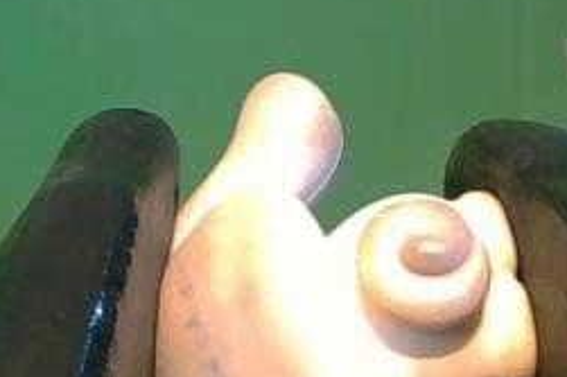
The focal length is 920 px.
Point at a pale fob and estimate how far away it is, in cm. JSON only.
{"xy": [319, 357], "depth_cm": 7.2}
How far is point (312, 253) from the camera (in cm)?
7.8
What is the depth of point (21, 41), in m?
0.36
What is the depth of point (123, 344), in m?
0.07
